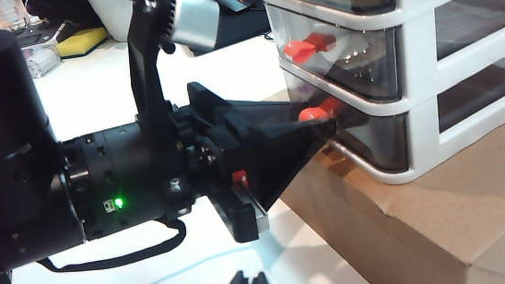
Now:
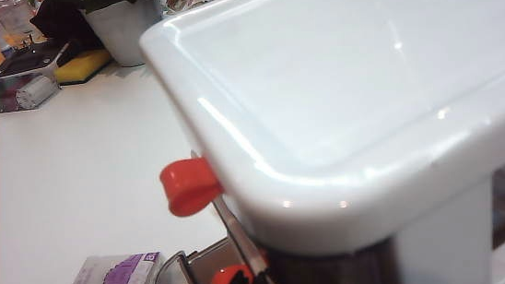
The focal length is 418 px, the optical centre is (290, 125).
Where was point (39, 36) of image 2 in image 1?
[32, 19]
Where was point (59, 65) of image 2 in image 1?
[58, 41]
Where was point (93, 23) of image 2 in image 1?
[94, 0]
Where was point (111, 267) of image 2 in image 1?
hidden
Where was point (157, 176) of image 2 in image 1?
hidden
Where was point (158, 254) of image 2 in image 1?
hidden
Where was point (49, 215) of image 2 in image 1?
hidden
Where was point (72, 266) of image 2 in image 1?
hidden
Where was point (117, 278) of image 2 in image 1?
hidden
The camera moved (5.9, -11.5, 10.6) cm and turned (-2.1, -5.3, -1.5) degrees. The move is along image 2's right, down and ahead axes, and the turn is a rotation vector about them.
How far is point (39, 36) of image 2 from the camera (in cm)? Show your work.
In image 1: (32, 19)
Lens distortion: small
With the camera's turn undone = (32, 19) rotated by (2.1, 5.3, 1.5) degrees = (83, 2)
Shift in x = 83 - 39 = 44 px
Pixels from centre = 83 - 290 = -207 px
Depth = (focal length · move right - pixels from centre · move ahead) / shift = (418 · 5.9 - (-207) · 10.6) / 44 = (2466.2 - (-2194.2)) / 44 = 4660.4 / 44 = 105.9 cm
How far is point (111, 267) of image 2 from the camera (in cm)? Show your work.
In image 1: hidden, so can't triangulate
Estimated depth ≈ 36.4 cm
